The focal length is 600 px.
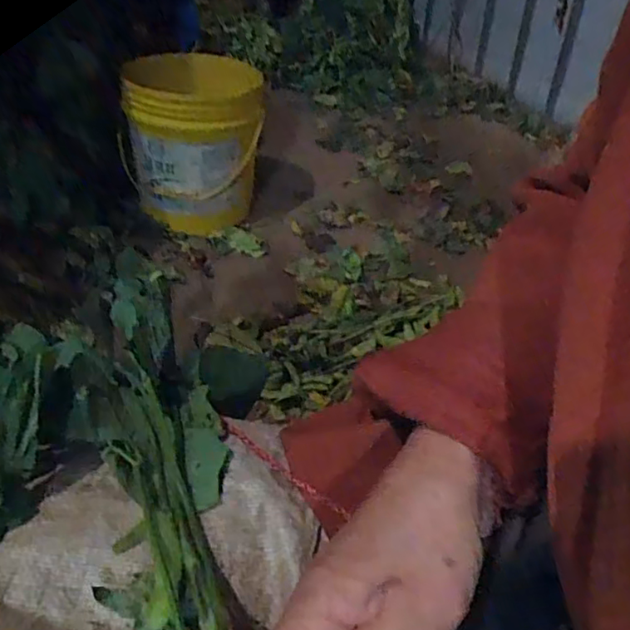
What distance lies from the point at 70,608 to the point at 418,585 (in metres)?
0.166

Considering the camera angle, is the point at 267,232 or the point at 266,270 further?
the point at 267,232

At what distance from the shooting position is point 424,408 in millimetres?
252

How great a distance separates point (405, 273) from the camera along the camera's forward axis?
108.5 cm

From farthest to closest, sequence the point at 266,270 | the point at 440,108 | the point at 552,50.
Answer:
the point at 440,108, the point at 552,50, the point at 266,270

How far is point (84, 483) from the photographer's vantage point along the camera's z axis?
1.067ft

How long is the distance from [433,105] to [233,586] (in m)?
1.676

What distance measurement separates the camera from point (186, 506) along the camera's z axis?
31.0 centimetres

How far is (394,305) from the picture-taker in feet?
3.337

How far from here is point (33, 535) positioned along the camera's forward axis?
29.1 cm

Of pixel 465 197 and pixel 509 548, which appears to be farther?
pixel 465 197

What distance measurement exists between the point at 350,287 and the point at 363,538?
80.4cm

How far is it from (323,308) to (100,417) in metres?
0.667

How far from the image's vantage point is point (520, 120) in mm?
1577

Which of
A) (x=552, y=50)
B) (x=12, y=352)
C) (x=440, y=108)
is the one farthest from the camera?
(x=440, y=108)

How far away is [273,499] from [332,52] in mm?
1942

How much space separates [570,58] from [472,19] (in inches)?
20.46

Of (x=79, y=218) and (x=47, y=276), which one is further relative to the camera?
(x=79, y=218)

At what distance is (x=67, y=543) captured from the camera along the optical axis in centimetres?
29.0

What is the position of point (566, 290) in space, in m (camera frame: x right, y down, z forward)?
(0.115, -0.011, 0.274)

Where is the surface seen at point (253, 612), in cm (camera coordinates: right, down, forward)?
(-3.0, 14.2, 28.8)

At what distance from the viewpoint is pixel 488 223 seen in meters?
1.205

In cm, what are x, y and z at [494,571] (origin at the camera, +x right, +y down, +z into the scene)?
(7.6, 10.9, 25.5)
